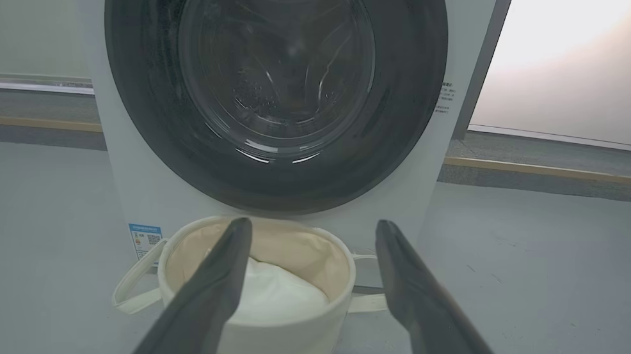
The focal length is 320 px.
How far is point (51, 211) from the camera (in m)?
0.918
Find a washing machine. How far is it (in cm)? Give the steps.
Position in the image: (281, 77)
Edge pixels: (99, 113), (457, 113)
Apparent size = 457 − 99 = 358 px
Physical size ≈ 60.0 cm
Depth = focal length × physical size ÷ apparent size = 320 × 60.0 ÷ 358 = 53.6 cm
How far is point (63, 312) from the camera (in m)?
0.635
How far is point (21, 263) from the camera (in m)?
0.736
